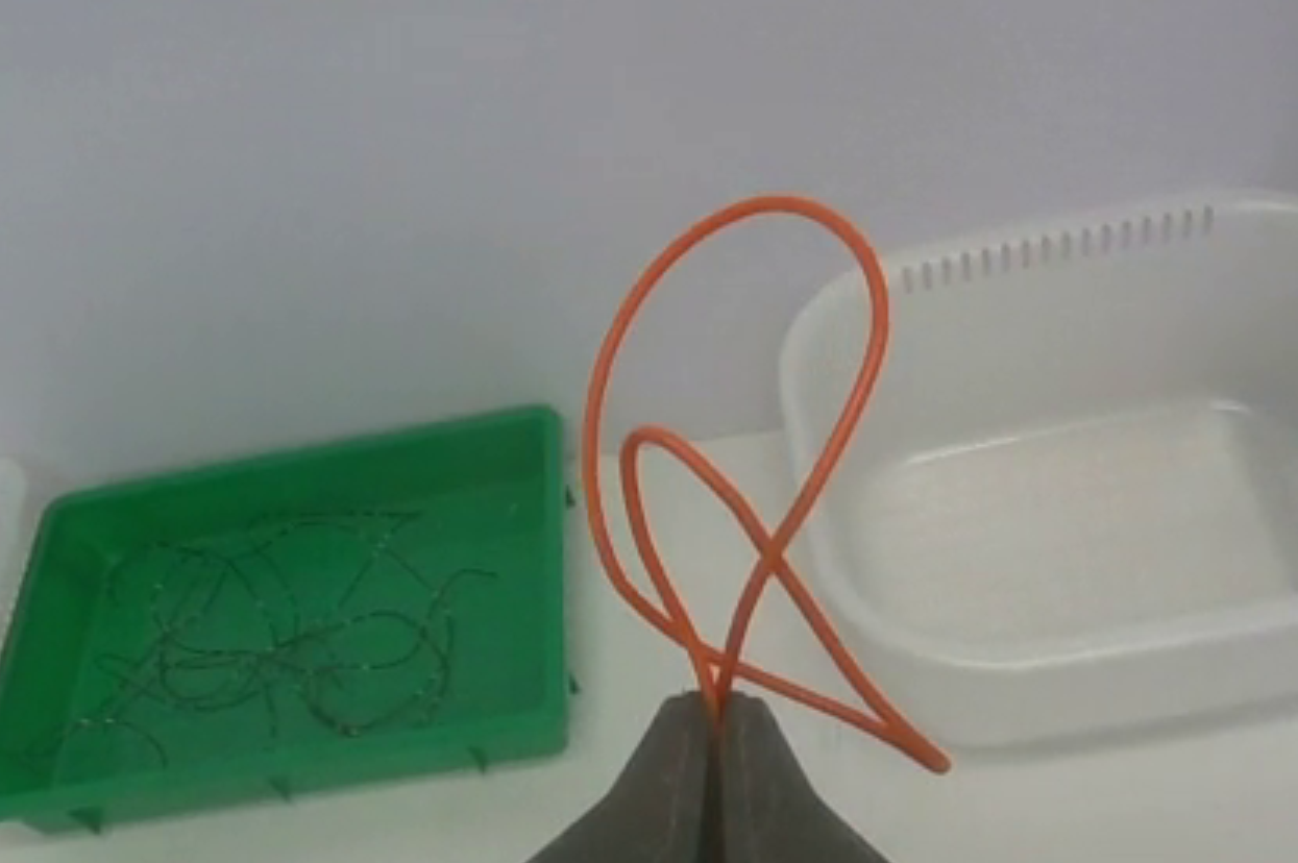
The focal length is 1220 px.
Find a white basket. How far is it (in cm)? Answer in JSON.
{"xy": [1174, 454], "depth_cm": 78.9}
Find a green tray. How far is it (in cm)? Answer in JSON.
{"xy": [286, 626], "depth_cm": 82.2}
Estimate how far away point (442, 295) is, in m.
0.744
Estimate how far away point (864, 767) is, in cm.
69.8
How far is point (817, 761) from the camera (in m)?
0.706
